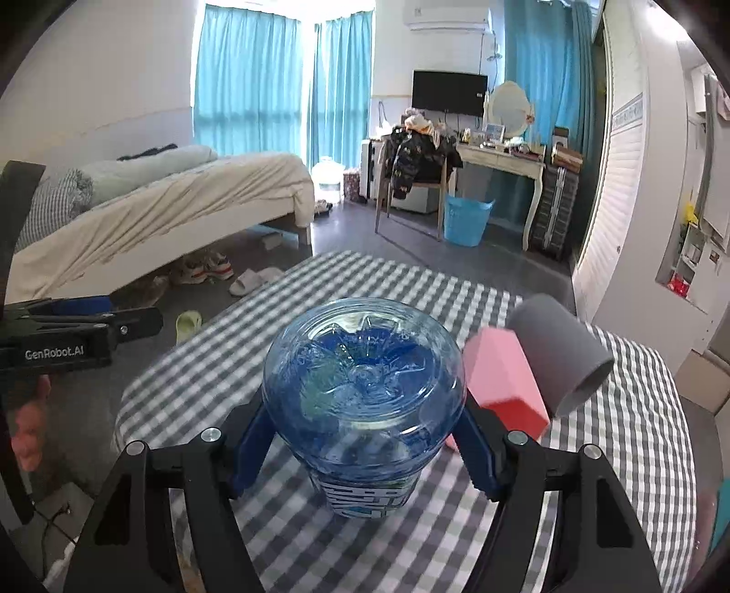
Query: Which is nearest the camera out of the spot at pixel (383,186) and the spot at pixel (214,344)?
Result: the spot at pixel (214,344)
Query: Distance of the spot at pixel (348,494) from the lens in mm?
Result: approx. 100 millimeters
Query: How far away from the viewer does the spot at pixel (443,503) sit in mm?
Result: approx. 143 millimeters
Query: How far off is the spot at pixel (308,368) from whoever took this picture in mm?
Result: approx. 88 millimeters
Query: how about the spot at pixel (320,378), is it farther than 140 millimeters from the camera
Result: no
